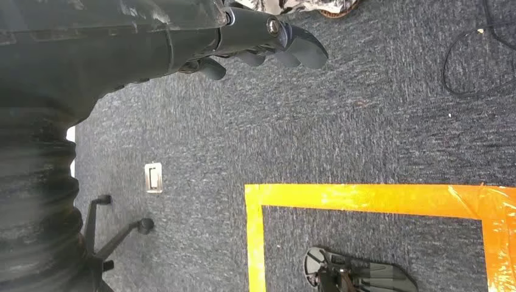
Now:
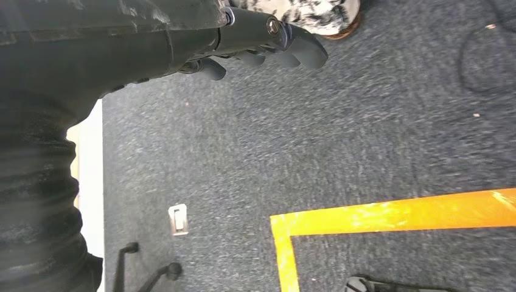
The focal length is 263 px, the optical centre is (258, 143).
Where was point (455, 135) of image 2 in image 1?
[427, 131]
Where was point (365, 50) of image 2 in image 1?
[359, 34]
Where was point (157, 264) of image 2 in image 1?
[129, 218]
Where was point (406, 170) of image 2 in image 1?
[377, 157]
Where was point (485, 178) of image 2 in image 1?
[445, 174]
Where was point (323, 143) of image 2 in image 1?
[304, 121]
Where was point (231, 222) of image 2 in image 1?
[206, 186]
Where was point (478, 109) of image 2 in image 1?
[452, 110]
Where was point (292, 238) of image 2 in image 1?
[263, 207]
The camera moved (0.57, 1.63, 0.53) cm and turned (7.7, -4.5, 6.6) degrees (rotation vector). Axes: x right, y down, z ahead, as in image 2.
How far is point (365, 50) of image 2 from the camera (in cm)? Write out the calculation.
Match in image 1: (359, 34)
Lens distortion: small
Corrected for the turn = (359, 34) rotated by (-7.7, 4.5, -6.6) degrees = (367, 59)
Shift in y = 59 - 50 = 9 px, too small to triangulate
Estimated depth ≈ 55.3 cm
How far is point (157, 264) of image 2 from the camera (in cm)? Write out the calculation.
Match in image 1: (129, 218)
Lens distortion: small
Corrected for the turn = (129, 218) rotated by (-7.7, 4.5, -6.6) degrees = (159, 268)
Shift in y = 268 - 264 = 4 px, too small to triangulate
Estimated depth ≈ 110.0 cm
